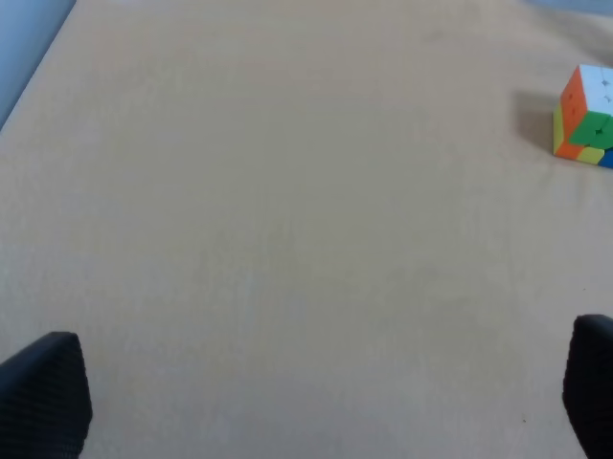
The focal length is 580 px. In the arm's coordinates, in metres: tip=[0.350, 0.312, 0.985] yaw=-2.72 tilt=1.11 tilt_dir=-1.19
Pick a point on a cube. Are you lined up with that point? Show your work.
Cube: at (587, 117)
Spot straight below the gripper: below the picture
Error right in the picture ~ 0.224 m
Error up in the picture ~ 0.292 m
Picture right, in the arm's axes = (cos(yaw), sin(yaw)) = (cos(-2.72), sin(-2.72)) = (-0.912, -0.409)
Picture up, in the arm's axes = (-sin(yaw), cos(yaw)) = (0.409, -0.912)
Move = error right * picture right + error up * picture up = 0.224 * (-0.912, -0.409) + 0.292 * (0.409, -0.912) = (-0.085, -0.358) m
New position = tip + move = (0.350, 0.312) + (-0.085, -0.358) = (0.265, -0.046) m
Distance to move = sqrt((-0.085)**2 + (-0.358)**2) = 0.368 m
Lined up (within 0.02 m)? 0.368 >= 0.02, so no
